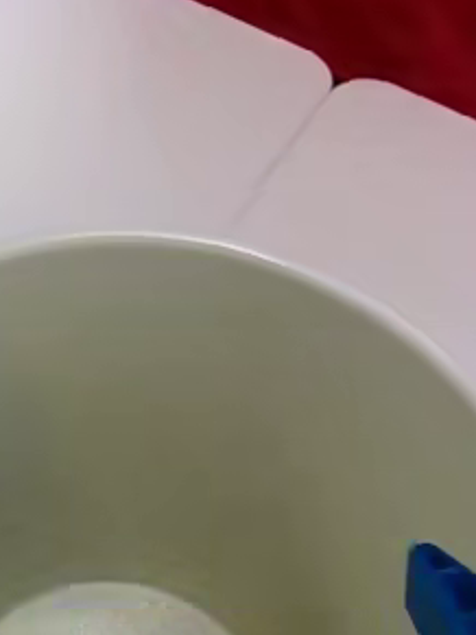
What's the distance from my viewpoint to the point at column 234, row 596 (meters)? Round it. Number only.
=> 0.38
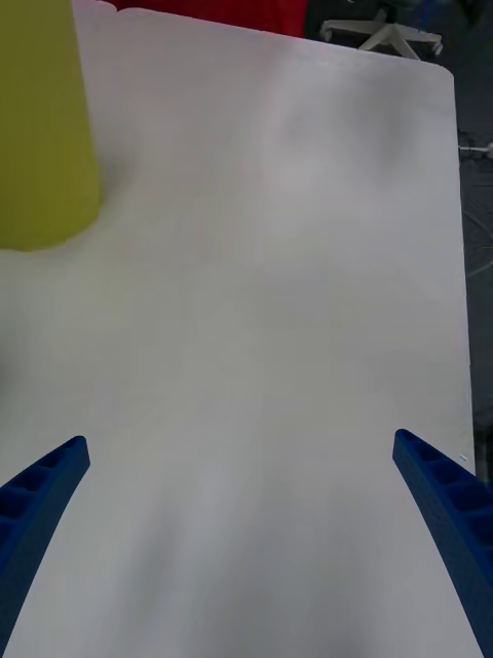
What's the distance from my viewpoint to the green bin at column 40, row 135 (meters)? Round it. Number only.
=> 0.33
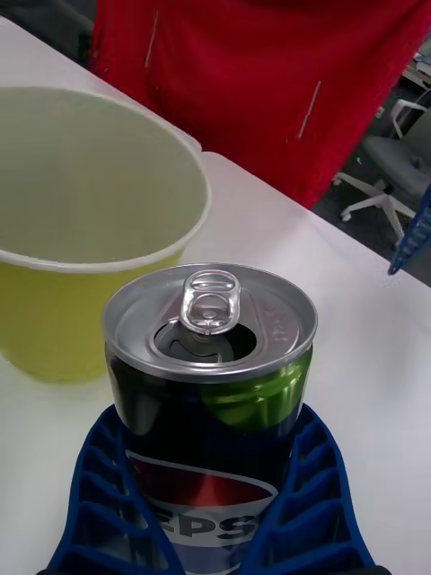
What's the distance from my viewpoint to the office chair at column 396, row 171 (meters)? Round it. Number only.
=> 2.01
